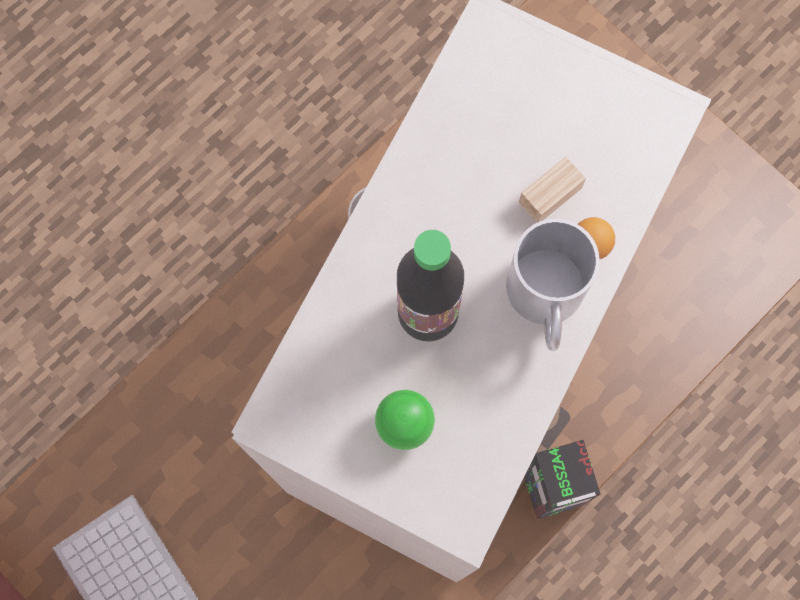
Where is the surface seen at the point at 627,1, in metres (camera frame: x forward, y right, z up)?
(2.785, 0.489, 0.642)

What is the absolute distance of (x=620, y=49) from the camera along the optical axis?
197.3cm

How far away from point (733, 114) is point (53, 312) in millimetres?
1468

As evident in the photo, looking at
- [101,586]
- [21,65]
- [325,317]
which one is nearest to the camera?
[325,317]

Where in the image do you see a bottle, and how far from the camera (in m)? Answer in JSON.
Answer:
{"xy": [429, 287], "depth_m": 1.103}

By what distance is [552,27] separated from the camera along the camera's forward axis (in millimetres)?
1342

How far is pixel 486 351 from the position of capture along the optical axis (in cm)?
126.3

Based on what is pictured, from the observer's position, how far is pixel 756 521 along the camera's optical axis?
2.525 metres

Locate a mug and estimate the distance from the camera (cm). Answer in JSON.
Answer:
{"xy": [552, 272], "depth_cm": 127.7}

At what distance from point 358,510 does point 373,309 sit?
0.211 metres

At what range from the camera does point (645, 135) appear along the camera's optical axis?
1314 millimetres

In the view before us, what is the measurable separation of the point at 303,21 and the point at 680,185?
1.143 m

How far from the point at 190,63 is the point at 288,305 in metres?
1.053

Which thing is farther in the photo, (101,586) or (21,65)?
(21,65)

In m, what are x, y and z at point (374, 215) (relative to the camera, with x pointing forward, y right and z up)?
(1.296, -0.026, 0.085)

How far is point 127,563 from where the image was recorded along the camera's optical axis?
1.781 metres

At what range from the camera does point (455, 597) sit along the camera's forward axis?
1.784 m

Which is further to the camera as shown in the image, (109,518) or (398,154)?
(109,518)

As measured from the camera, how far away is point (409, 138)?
4.313ft
